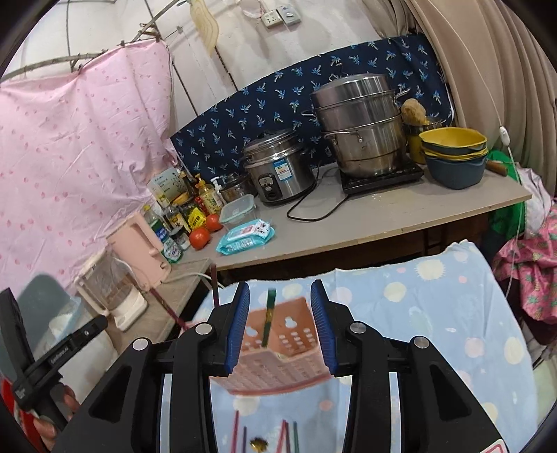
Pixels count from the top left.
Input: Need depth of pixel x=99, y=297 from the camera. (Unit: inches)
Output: 19.5in
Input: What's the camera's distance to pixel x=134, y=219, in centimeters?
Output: 55.5cm
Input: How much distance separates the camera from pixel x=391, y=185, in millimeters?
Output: 616mm
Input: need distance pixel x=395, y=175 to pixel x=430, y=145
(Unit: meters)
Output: 0.155m
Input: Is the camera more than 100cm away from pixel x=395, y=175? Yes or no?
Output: no
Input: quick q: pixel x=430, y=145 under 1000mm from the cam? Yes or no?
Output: yes
